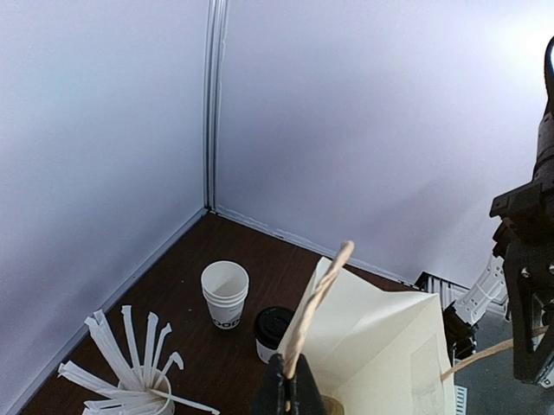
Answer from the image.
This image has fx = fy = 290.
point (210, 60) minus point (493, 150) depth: 116 millimetres
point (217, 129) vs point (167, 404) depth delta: 432 millimetres
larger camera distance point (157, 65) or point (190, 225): point (190, 225)
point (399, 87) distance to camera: 564 millimetres
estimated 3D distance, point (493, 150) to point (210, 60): 730 millimetres
